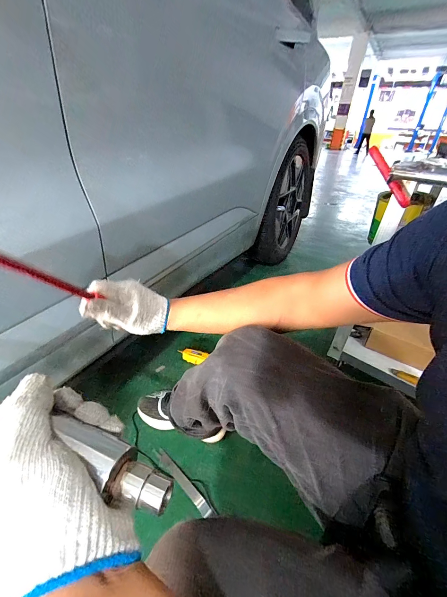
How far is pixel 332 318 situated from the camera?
1.280 ft

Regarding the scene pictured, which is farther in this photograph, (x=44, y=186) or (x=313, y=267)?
(x=313, y=267)

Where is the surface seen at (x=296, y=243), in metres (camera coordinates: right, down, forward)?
(0.535, -0.398, 1.962)

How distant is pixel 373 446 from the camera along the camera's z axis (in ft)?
1.114

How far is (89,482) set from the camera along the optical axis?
160 mm

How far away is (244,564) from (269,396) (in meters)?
0.179

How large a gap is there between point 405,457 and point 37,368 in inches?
23.52

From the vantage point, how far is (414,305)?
30.2cm

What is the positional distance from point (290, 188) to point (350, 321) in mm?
1296

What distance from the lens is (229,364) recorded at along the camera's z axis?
0.397 meters

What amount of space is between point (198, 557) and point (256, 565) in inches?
1.86

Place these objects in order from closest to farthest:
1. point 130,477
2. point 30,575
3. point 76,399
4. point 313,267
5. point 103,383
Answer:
point 30,575, point 130,477, point 76,399, point 103,383, point 313,267

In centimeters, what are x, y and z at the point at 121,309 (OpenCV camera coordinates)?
(-15.4, 1.7, 40.5)

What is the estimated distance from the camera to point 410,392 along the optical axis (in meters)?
0.782

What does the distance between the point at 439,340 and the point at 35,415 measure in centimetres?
38.7

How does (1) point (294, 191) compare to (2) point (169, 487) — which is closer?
(2) point (169, 487)

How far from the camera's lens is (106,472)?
0.175 metres

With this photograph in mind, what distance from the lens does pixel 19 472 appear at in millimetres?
144

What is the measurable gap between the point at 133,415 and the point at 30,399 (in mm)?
719

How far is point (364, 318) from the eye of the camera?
36.5cm

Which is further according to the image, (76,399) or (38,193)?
(38,193)

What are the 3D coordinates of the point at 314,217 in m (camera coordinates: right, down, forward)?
(0.894, -0.788, 2.634)

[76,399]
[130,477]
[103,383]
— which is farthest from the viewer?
[103,383]
